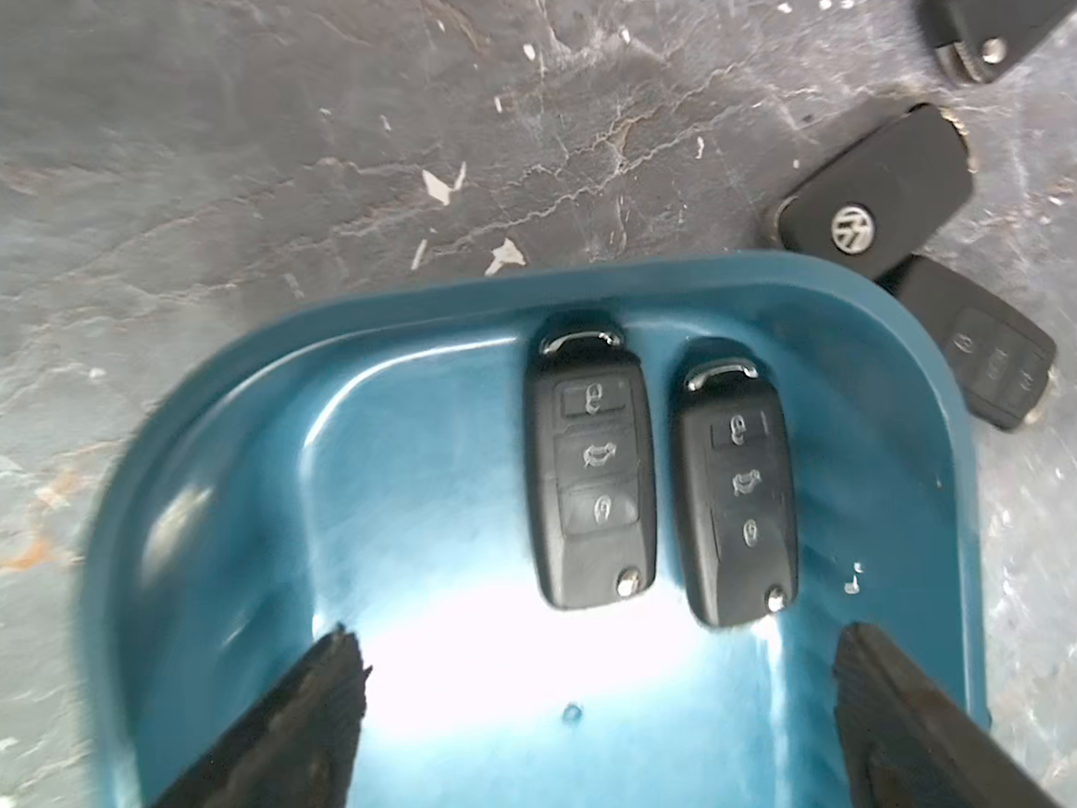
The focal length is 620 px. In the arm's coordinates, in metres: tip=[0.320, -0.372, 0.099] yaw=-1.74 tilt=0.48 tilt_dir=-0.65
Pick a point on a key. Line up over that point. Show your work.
Key: pixel (593, 461)
Going straight down, the gripper lands at: (541, 524)
Gap right in the picture: about 0.014 m
Gap up in the picture: about 0.015 m
Picture right, in the arm's axes = (cos(yaw), sin(yaw)) = (cos(-1.74), sin(-1.74)) = (-0.168, -0.986)
Picture up, in the arm's axes = (-sin(yaw), cos(yaw)) = (0.986, -0.168)
Move = gap right * picture right + gap up * picture up = 0.014 * (-0.168, -0.986) + 0.015 * (0.986, -0.168) = (0.012, -0.016) m
Goal = tip + move = (0.320, -0.372) + (0.012, -0.016) = (0.332, -0.388) m
Length of the move = sqrt(0.012^2 + (-0.016)^2) = 0.02000 m
Already lined up (within 0.02 m)? 0.02000 >= 0.02, so no
